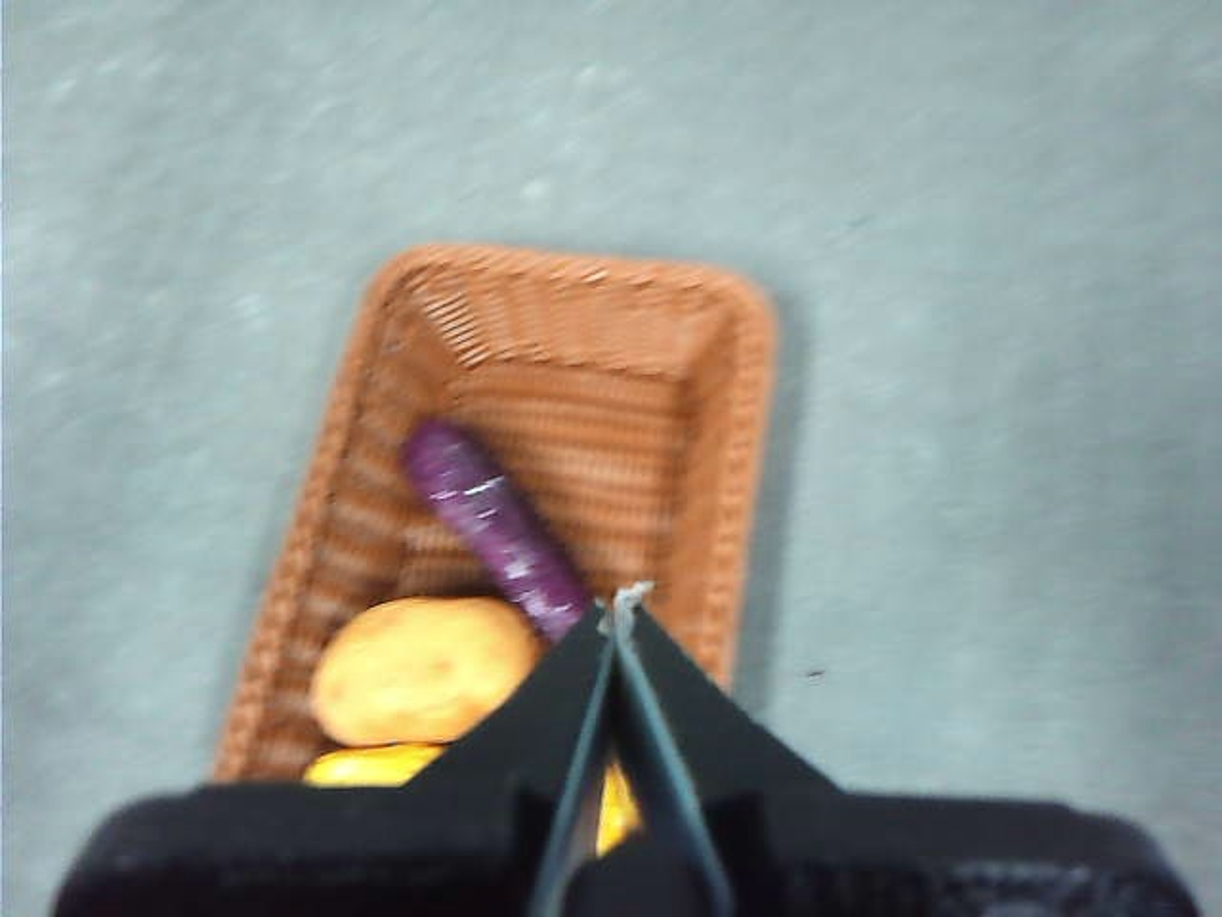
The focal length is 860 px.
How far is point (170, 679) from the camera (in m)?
0.42
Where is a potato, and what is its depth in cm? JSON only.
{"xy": [413, 669], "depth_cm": 34.4}
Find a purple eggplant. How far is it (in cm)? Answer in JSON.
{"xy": [451, 469], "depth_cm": 39.0}
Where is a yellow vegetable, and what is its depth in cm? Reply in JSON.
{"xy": [392, 765], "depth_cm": 35.3}
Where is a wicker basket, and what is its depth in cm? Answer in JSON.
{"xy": [613, 377], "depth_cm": 45.3}
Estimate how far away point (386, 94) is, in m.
0.54
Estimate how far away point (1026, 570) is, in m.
0.41
